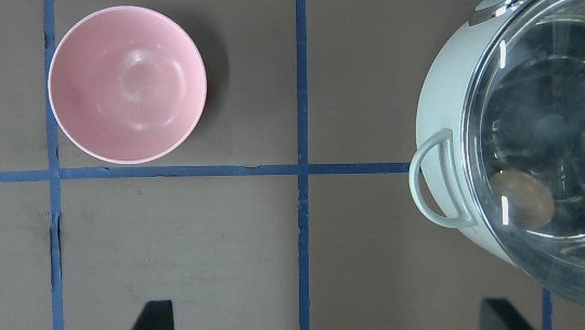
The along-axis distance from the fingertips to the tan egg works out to 10 inches.
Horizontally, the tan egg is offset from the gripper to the right.
